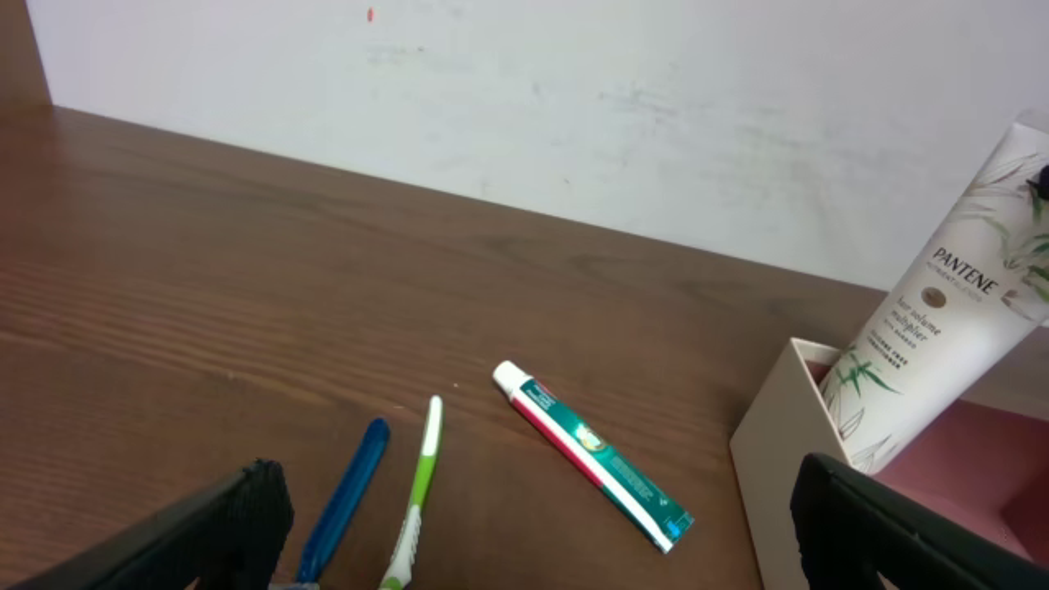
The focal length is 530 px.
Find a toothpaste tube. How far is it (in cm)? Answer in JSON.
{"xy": [653, 510], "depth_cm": 28.6}
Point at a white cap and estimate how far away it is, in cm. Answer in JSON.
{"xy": [508, 376], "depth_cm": 34.1}
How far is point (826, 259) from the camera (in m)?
0.619
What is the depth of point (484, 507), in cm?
27.9
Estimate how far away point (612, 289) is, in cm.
50.0
